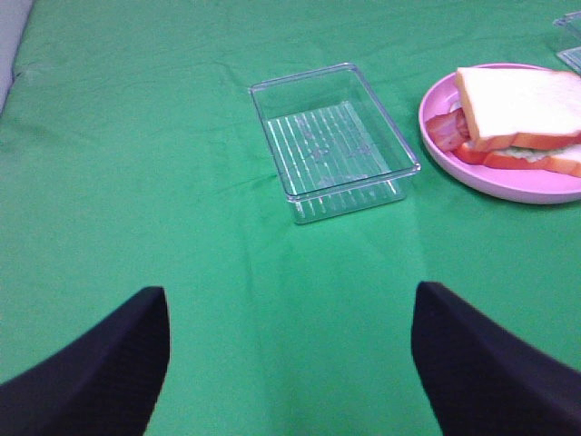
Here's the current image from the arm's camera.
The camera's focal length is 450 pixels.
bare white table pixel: No bare white table visible.
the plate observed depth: 46.2 centimeters.
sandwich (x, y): (519, 108)
